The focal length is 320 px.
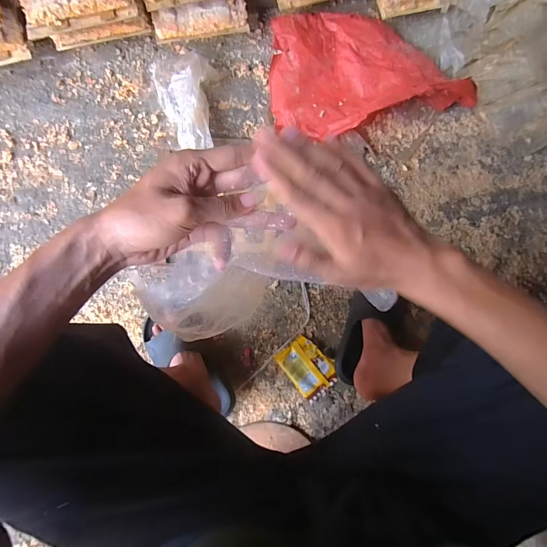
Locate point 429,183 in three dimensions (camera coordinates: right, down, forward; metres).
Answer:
(0.392, -0.228, 0.805)

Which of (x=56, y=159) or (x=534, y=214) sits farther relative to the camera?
(x=534, y=214)

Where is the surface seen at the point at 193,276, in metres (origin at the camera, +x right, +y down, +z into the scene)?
(-0.064, 0.002, 0.251)

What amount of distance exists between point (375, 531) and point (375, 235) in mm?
270

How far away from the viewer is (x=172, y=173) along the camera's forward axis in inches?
9.61

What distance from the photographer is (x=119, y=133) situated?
747 millimetres

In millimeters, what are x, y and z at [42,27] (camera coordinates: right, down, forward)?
(-464, -494, 601)

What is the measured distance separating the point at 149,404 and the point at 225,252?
27.3cm

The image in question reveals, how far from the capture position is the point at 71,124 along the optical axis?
735 millimetres

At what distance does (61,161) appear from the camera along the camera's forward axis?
736mm

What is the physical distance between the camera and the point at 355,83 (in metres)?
0.77

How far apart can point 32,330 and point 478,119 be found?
39.90 inches

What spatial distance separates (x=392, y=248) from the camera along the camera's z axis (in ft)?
0.90

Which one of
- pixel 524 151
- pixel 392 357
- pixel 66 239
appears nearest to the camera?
pixel 66 239

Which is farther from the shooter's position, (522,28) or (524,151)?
(524,151)

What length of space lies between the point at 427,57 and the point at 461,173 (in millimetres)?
309

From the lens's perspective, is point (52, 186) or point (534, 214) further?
point (534, 214)

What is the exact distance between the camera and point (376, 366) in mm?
655

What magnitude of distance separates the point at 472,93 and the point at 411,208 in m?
0.30

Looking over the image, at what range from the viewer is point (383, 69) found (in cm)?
75.1

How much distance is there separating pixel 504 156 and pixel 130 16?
93.6cm

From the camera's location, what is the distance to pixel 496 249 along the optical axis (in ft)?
2.70

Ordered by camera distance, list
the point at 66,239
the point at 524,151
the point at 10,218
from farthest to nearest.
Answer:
the point at 524,151 → the point at 10,218 → the point at 66,239
